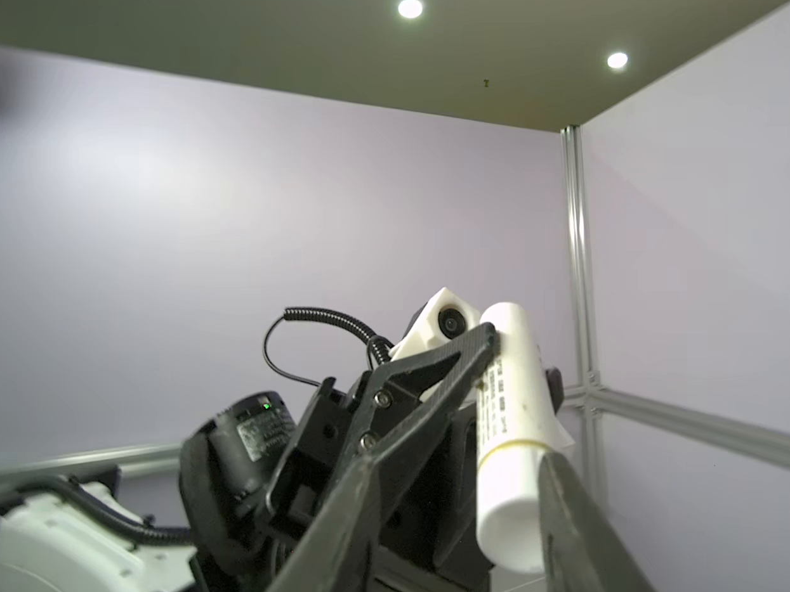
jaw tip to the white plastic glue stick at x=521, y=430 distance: 1.2 inches
